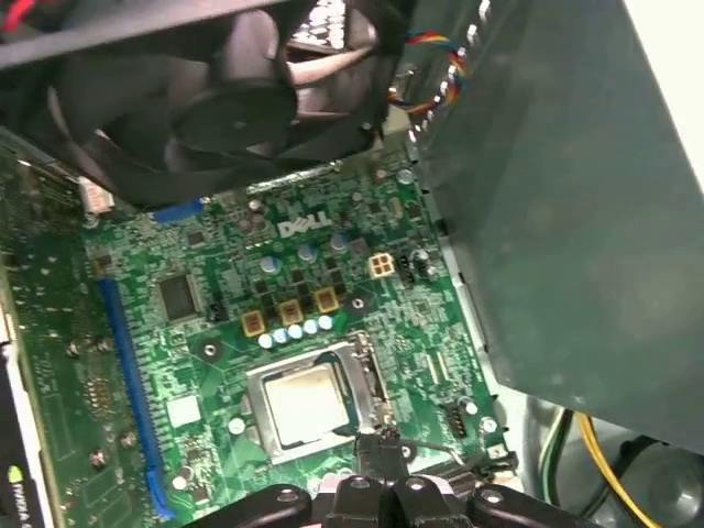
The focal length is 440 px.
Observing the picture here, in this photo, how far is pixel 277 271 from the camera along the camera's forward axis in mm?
217

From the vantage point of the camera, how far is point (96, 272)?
0.653 ft

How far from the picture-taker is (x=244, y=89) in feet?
0.365

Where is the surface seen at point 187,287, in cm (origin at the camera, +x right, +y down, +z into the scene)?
(-8.1, 0.9, 21.3)

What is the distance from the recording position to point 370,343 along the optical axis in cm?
21.3

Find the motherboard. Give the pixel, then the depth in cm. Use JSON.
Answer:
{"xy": [210, 331], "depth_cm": 21.2}

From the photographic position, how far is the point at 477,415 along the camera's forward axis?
216 mm

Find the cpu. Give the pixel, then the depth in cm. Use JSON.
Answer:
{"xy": [305, 404], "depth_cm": 20.6}

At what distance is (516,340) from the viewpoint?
0.191 meters

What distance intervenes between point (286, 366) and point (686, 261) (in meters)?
0.160

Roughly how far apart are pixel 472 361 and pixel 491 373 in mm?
17

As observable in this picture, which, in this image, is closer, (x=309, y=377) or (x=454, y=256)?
(x=309, y=377)

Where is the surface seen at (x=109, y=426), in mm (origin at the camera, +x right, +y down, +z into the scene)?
(-96, 62, 170)

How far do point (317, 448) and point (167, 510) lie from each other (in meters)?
0.069

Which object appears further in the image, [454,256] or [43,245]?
[454,256]

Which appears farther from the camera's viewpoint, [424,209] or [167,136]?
[424,209]

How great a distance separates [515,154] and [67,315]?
0.572ft

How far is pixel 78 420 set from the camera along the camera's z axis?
5.99 inches

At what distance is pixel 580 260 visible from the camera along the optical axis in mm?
129
